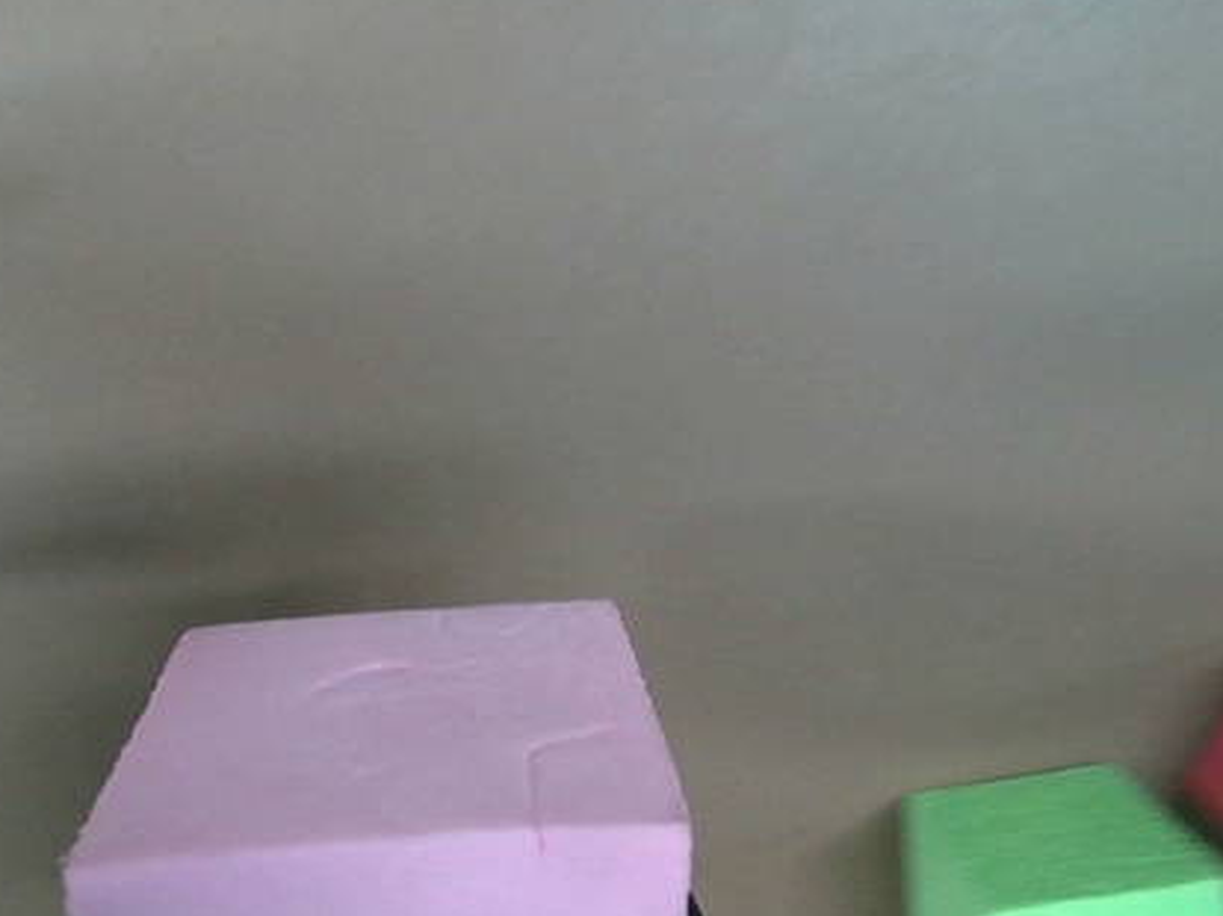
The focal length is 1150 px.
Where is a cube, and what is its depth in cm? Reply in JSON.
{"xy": [1062, 896], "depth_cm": 27.5}
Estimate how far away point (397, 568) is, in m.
0.326
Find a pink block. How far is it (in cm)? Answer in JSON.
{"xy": [379, 867], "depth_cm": 11.3}
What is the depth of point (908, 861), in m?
0.336
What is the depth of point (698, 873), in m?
0.340
